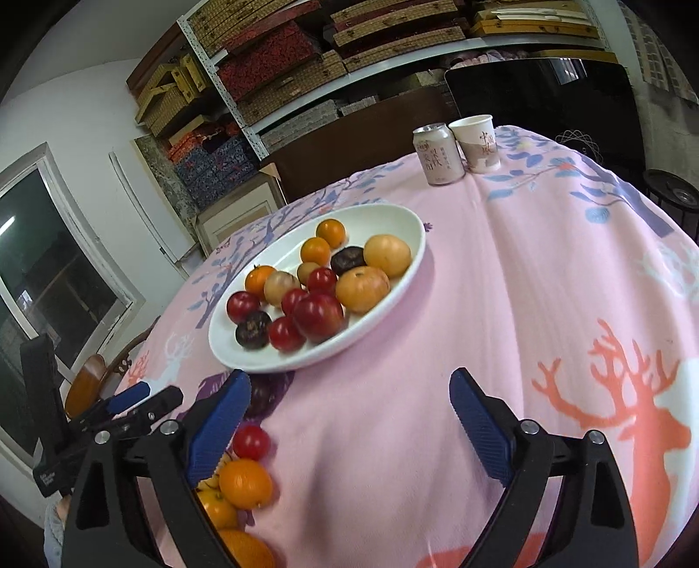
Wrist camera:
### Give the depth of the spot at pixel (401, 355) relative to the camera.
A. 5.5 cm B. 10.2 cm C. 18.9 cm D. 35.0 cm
C.

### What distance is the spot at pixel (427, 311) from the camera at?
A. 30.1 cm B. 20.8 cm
B.

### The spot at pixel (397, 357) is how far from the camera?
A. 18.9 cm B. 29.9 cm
A.

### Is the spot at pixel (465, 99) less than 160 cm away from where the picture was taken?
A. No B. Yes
B.

